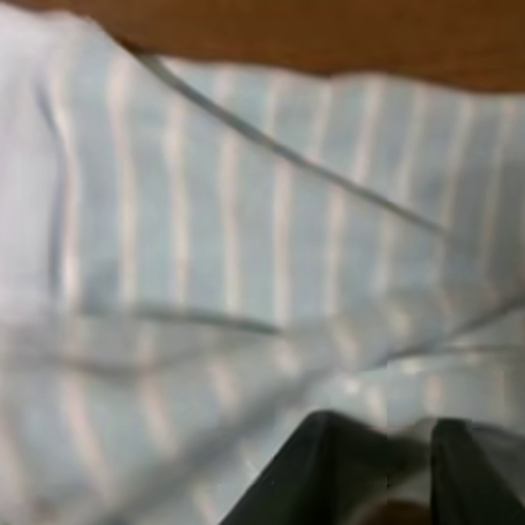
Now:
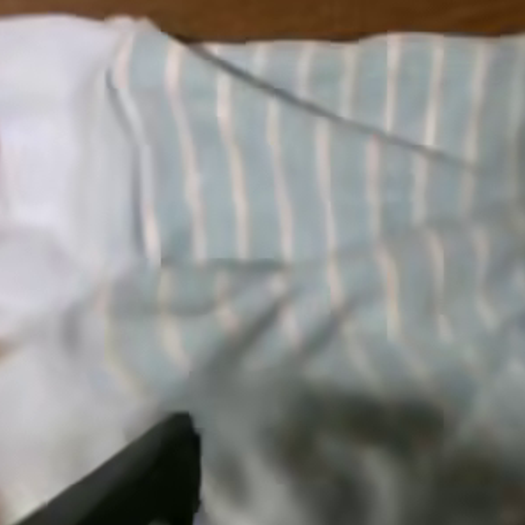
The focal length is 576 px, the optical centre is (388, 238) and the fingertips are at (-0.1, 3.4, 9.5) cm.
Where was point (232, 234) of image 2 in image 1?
[168, 279]
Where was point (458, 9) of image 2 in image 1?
[447, 58]
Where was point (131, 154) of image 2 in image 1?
[57, 174]
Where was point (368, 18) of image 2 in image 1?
[348, 54]
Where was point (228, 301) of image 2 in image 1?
[154, 365]
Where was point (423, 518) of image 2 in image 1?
out of view
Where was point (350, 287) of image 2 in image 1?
[305, 364]
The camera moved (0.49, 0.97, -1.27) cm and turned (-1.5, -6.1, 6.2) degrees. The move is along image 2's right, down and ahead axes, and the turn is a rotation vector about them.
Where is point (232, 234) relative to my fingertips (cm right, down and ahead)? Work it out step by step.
In image 1: (168, 279)
Lens distortion: small
Corrected for the turn = (168, 279) rotated by (1.5, 6.1, -6.2) degrees = (241, 282)
Disparity in y = 282 - 234 = 48 px
Pixels from centre = 282 - 238 = 44 px
Depth = (focal length · move down - pixels from centre · move ahead) / disparity = (576 · 0.97 - 44 · (-1.27)) / 48 = (558.72 - (-55.88)) / 48 = 614.6 / 48 = 12.8 cm
Right of the camera = (x - centre x) · depth / focal length = (232 - 388) · 12.8 / 576 = -3.5 cm
Down from the camera = (y - centre y) · depth / focal length = (234 - 238) · 12.8 / 576 = -0.1 cm
Offset = (right, down, depth) - fingertips = (-3.5, -0.1, 12.8) - (-0.1, 3.4, 9.5) = (-3.4, -3.5, 3.3) cm
Between the fingers? no
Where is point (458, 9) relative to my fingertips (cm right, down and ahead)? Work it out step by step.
In image 1: (447, 58)
Lens distortion: small
Corrected for the turn = (447, 58) rotated by (1.5, 6.1, -6.2) degrees = (489, 30)
Disparity in x = 489 - 458 = 31 px
Pixels from centre = 489 - 388 = 101 px
Depth = (focal length · move right - pixels from centre · move ahead) / disparity = (576 · 0.49 - 101 · (-1.27)) / 31 = (282.24 - (-128.27)) / 31 = 410.51 / 31 = 13.2 cm
Right of the camera = (x - centre x) · depth / focal length = (458 - 388) · 13.2 / 576 = 1.6 cm
Down from the camera = (y - centre y) · depth / focal length = (9 - 238) · 13.2 / 576 = -5.2 cm
Offset = (right, down, depth) - fingertips = (1.6, -5.2, 13.2) - (-0.1, 3.4, 9.5) = (1.7, -8.6, 3.7) cm
Between the fingers? no
